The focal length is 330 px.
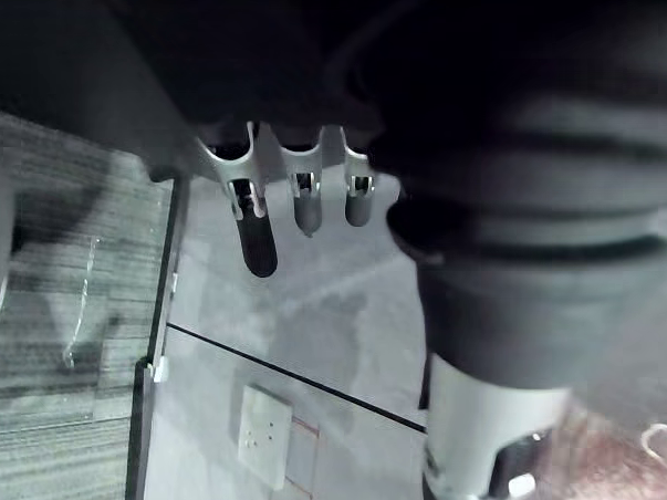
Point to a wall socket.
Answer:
[262,431]

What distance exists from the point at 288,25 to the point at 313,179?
0.228 feet

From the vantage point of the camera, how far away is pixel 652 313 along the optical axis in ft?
0.567

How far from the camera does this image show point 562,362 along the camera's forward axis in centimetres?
6.6

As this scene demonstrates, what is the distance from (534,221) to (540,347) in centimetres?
2.7

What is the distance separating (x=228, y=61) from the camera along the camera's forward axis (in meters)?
0.105

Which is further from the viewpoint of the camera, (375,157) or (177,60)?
(177,60)

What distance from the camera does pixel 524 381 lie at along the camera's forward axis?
0.229 ft

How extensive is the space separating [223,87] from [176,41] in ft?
0.054

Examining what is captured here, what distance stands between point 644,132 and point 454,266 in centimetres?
3.5

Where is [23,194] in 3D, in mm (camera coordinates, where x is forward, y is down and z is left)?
(510, -80, 449)

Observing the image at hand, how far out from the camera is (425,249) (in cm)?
6.7

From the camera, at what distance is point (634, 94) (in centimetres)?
4.5

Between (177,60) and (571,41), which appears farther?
(177,60)

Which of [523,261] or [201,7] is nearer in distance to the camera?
[523,261]

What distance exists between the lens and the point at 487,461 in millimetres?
83

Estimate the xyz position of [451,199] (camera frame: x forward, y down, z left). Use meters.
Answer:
(0.062, -0.009, -0.022)

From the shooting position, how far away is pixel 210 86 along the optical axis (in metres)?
0.110
